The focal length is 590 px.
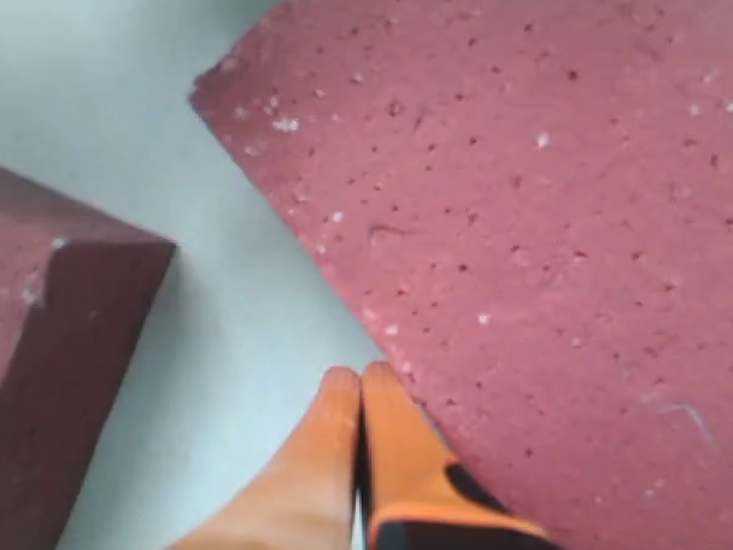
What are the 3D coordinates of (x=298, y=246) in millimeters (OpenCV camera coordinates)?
(-18, -8, 160)

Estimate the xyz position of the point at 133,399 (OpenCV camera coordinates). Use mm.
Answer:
(-66, 35, 171)

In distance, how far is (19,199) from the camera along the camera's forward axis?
14.0 cm

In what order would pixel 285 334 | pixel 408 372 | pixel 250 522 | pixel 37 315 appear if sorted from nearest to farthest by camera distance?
pixel 250 522
pixel 408 372
pixel 37 315
pixel 285 334

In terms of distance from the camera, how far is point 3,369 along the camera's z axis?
122 millimetres

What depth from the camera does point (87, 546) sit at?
0.571 feet

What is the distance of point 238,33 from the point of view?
0.160 meters

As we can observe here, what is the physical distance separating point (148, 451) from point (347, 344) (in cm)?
6.5

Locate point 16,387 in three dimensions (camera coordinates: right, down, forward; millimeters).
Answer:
(-73, 24, 127)

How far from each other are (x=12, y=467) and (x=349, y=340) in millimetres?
83

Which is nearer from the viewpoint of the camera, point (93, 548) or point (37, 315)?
point (37, 315)

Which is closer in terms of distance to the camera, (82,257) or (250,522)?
(250,522)

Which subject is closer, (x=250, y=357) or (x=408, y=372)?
(x=408, y=372)

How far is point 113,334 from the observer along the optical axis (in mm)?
155

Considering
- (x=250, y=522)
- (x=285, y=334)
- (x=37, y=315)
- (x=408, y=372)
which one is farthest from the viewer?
(x=285, y=334)

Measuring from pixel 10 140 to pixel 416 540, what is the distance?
168mm

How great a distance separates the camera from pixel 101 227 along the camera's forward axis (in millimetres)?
148

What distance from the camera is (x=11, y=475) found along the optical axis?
13.9 cm

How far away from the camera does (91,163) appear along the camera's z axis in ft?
0.557

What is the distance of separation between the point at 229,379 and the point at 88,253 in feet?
0.174

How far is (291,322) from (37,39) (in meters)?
0.110

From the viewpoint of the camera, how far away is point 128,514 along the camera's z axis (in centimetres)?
17.2

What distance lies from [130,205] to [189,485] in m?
0.080
